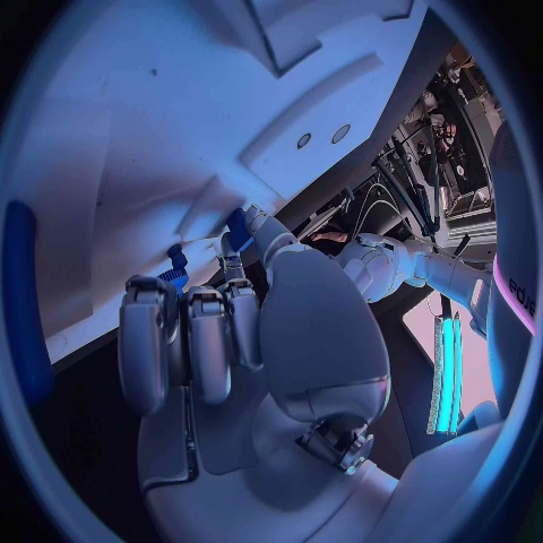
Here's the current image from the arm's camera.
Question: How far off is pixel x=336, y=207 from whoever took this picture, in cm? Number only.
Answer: 139.3

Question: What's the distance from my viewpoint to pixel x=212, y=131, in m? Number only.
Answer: 0.057

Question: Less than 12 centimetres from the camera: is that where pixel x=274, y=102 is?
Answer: yes

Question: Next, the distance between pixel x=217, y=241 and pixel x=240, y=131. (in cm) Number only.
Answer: 12.0

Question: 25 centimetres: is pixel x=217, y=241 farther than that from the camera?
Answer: no

